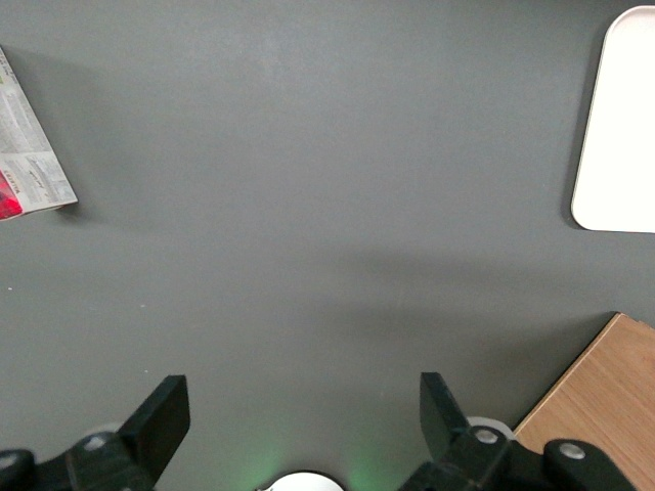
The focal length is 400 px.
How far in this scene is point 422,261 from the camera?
1.834 ft

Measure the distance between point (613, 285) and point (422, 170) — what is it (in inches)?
12.61

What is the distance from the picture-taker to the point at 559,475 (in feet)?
0.294

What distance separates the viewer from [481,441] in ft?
0.331

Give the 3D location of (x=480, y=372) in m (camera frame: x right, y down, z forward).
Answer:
(0.228, 0.186, 0.601)

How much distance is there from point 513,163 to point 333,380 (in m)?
0.406

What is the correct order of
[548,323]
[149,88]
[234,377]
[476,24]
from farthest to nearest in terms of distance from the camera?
[234,377] > [548,323] > [149,88] > [476,24]

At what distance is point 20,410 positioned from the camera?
656 mm

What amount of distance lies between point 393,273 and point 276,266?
0.167 meters

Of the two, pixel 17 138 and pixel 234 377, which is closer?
pixel 17 138

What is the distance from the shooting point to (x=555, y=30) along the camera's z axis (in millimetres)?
477

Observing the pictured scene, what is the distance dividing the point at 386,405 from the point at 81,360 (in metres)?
0.489

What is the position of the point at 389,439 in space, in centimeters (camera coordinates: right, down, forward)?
(9.5, 30.5, 63.9)

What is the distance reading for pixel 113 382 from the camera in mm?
634

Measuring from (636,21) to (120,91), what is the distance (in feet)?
2.105

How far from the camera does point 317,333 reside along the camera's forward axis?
596 millimetres

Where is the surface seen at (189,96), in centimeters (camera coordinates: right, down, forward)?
(-18.3, -20.1, 51.5)

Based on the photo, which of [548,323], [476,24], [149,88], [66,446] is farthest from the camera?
[66,446]

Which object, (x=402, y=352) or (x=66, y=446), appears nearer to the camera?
(x=402, y=352)

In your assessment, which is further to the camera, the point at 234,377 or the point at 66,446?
the point at 66,446

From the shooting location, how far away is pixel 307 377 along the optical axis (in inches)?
24.28

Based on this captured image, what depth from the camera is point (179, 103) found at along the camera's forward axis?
0.517 metres

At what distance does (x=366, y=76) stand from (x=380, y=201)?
0.523 feet
